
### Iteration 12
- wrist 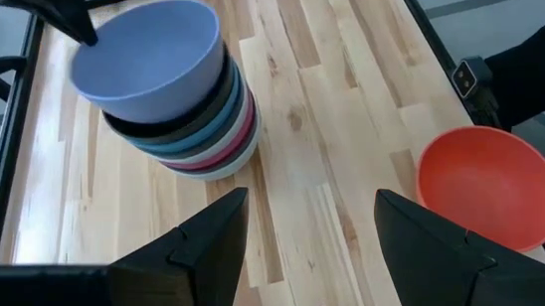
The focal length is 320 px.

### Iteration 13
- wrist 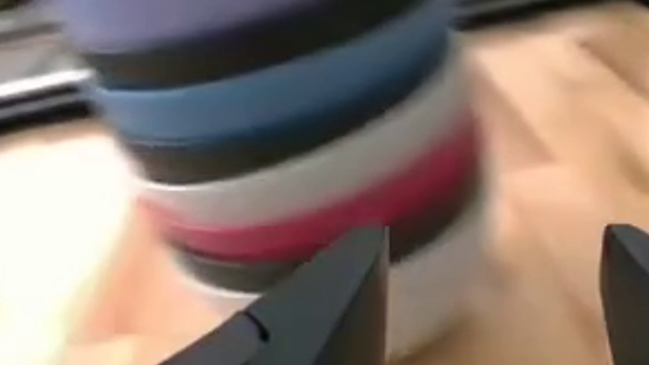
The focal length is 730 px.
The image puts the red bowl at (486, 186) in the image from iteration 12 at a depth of 406 mm.
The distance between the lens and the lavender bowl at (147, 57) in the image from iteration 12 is 361 mm.
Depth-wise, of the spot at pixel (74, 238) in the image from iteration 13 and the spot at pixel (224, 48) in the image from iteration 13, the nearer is the spot at pixel (224, 48) in the image from iteration 13.
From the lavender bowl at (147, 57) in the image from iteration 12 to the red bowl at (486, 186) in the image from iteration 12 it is 447 mm.
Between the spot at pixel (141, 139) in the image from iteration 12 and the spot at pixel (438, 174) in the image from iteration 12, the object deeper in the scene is the spot at pixel (438, 174) in the image from iteration 12.
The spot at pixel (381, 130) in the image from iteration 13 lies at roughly 258 mm from the camera.
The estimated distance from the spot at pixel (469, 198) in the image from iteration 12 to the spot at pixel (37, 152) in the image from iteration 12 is 677 mm.
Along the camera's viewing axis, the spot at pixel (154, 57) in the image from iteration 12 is 362 mm out.
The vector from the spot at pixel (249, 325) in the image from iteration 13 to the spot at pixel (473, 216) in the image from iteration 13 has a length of 239 mm.
